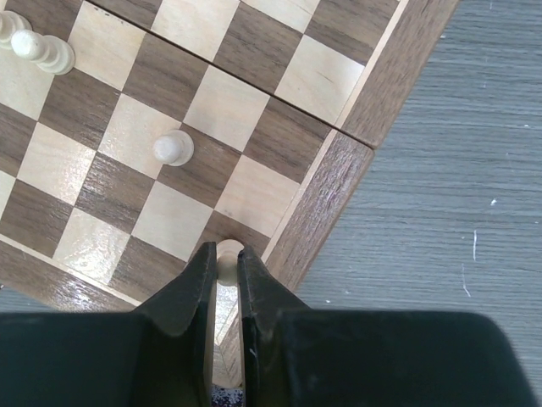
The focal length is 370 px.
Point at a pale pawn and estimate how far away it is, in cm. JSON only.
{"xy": [39, 48], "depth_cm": 14.0}
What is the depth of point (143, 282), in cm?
18.3
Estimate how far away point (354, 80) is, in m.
0.162
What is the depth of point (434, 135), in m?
0.190
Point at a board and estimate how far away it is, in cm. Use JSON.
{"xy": [27, 186], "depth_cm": 17.6}
